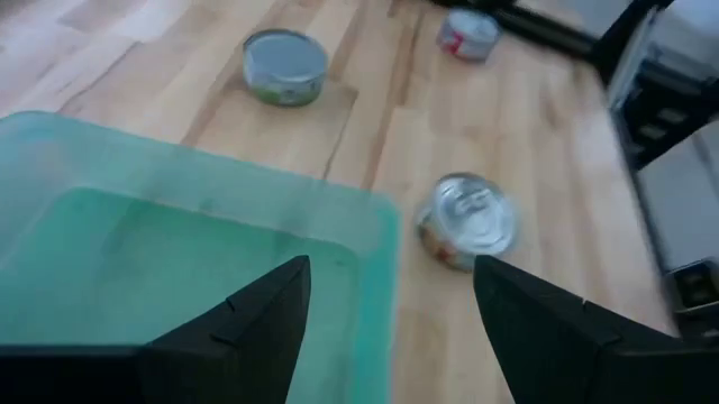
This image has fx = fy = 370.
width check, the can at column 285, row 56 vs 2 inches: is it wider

Yes.

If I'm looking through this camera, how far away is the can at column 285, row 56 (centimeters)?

36.8 centimeters.

